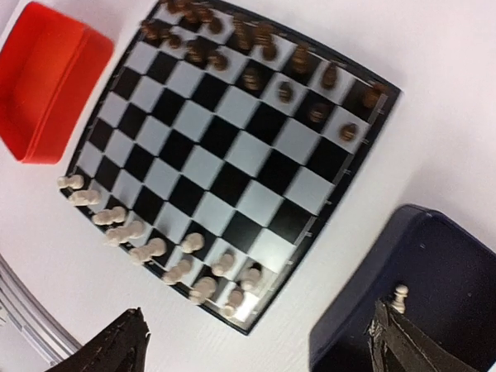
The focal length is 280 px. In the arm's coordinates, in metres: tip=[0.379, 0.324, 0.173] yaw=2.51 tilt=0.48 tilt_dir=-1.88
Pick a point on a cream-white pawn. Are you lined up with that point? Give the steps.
Cream-white pawn: at (155, 248)
Going straight down, the gripper lands at: (285, 237)
Gap right in the image ≈ -0.122 m
Gap up in the image ≈ -0.013 m
Image right, in the arm's axes = (cos(yaw), sin(yaw)) = (cos(2.51), sin(2.51)) = (-0.807, 0.590)
Image up, in the arm's axes = (-sin(yaw), cos(yaw)) = (-0.590, -0.807)
Move = gap right · image right + gap up · image up = -0.122 · (-0.807, 0.590) + (-0.013) · (-0.590, -0.807) = (0.106, -0.061) m
Goal = tip + move = (0.379, 0.324) + (0.106, -0.061) = (0.485, 0.263) m
Length of the move = √(0.106² + (-0.061)²) = 0.122 m
Lined up (within 0.02 m)? 0.122 ≥ 0.02, so no
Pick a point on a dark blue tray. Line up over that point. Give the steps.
Dark blue tray: at (467, 301)
Going straight down, the gripper lands at: (285, 237)
Gap right in the image ≈ 0.205 m
Gap up in the image ≈ -0.083 m
Image right, in the arm's axes = (cos(yaw), sin(yaw)) = (cos(2.51), sin(2.51)) = (-0.807, 0.590)
Image up, in the arm's axes = (-sin(yaw), cos(yaw)) = (-0.590, -0.807)
Move = gap right · image right + gap up · image up = 0.205 · (-0.807, 0.590) + (-0.083) · (-0.590, -0.807) = (-0.116, 0.188) m
Goal = tip + move = (0.379, 0.324) + (-0.116, 0.188) = (0.263, 0.512) m
Length of the move = √((-0.116)² + 0.188²) = 0.221 m
Already lined up (within 0.02 m)? 0.221 ≥ 0.02, so no
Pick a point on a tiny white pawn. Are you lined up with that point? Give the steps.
Tiny white pawn: at (174, 276)
Going straight down, the gripper lands at: (285, 237)
Gap right in the image ≈ -0.094 m
Gap up in the image ≈ -0.032 m
Image right, in the arm's axes = (cos(yaw), sin(yaw)) = (cos(2.51), sin(2.51)) = (-0.807, 0.590)
Image up, in the arm's axes = (-sin(yaw), cos(yaw)) = (-0.590, -0.807)
Move = gap right · image right + gap up · image up = -0.094 · (-0.807, 0.590) + (-0.032) · (-0.590, -0.807) = (0.095, -0.030) m
Goal = tip + move = (0.379, 0.324) + (0.095, -0.030) = (0.474, 0.294) m
Length of the move = √(0.095² + (-0.030)²) = 0.100 m
Lined up (within 0.02 m)? 0.100 ≥ 0.02, so no
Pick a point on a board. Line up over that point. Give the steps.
Board: at (204, 155)
Going straight down, the gripper lands at: (285, 237)
Gap right in the image ≈ -0.074 m
Gap up in the image ≈ 0.076 m
Image right, in the arm's axes = (cos(yaw), sin(yaw)) = (cos(2.51), sin(2.51)) = (-0.807, 0.590)
Image up, in the arm's axes = (-sin(yaw), cos(yaw)) = (-0.590, -0.807)
Move = gap right · image right + gap up · image up = -0.074 · (-0.807, 0.590) + 0.076 · (-0.590, -0.807) = (0.015, -0.105) m
Goal = tip + move = (0.379, 0.324) + (0.015, -0.105) = (0.394, 0.219) m
Length of the move = √(0.015² + (-0.105)²) = 0.106 m
Already lined up (within 0.02 m)? 0.106 ≥ 0.02, so no
